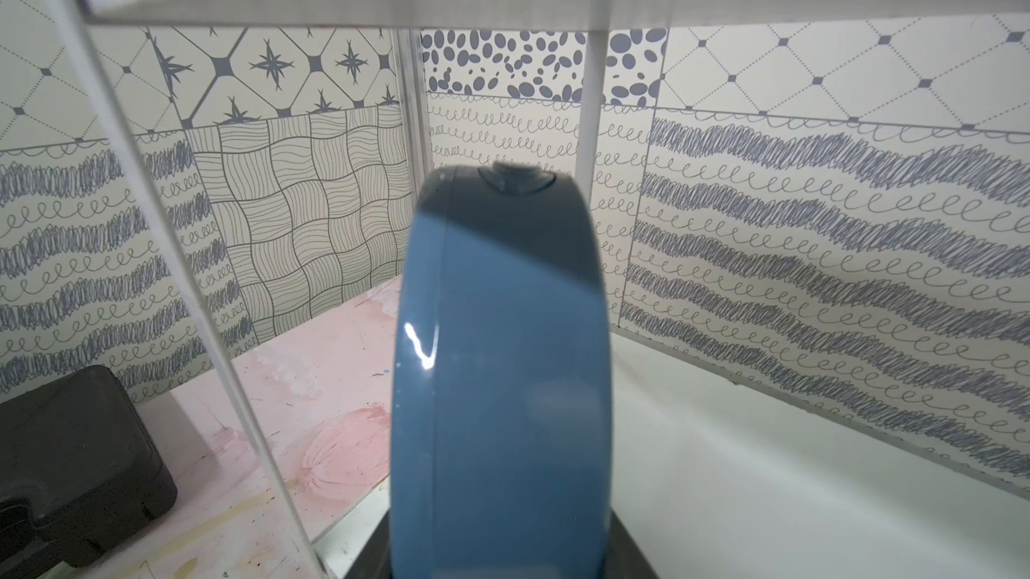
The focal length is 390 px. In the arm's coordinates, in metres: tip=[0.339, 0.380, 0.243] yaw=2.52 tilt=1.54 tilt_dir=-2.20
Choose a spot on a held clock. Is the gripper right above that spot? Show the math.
Held clock: pixel (507, 381)
Where the gripper would land: (493, 523)
Error right in the picture ~ 0.003 m
Error up in the picture ~ -0.008 m (measured parallel to the ground, though from here the point appears above the landing spot)
Picture right, in the arm's axes = (cos(yaw), sin(yaw)) = (cos(2.52), sin(2.52)) = (-0.813, 0.582)
Picture up, in the arm's axes = (-sin(yaw), cos(yaw)) = (-0.582, -0.813)
Move = error right * picture right + error up * picture up = 0.003 * (-0.813, 0.582) + (-0.008) * (-0.582, -0.813) = (0.002, 0.008) m
Target = tip + move = (0.339, 0.380) + (0.002, 0.008) = (0.341, 0.388) m
Distance to move = sqrt(0.002**2 + 0.008**2) = 0.008 m
Lined up (within 0.02 m)? 0.008 < 0.02, so yes
